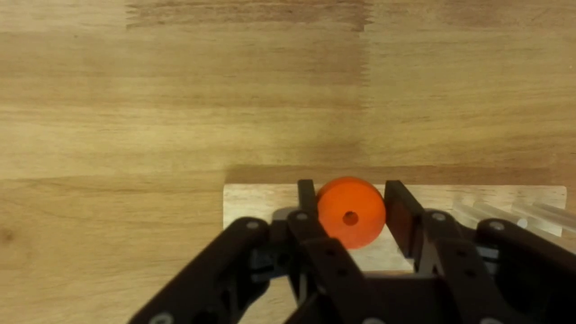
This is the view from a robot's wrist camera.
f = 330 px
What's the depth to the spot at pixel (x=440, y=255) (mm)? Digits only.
95

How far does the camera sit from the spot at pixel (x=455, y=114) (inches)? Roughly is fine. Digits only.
8

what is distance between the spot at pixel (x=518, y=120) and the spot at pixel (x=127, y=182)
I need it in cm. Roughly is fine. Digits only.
24

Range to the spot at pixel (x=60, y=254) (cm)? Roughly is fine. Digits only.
19

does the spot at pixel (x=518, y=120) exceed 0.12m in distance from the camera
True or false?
true

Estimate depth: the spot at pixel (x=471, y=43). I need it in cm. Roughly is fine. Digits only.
20

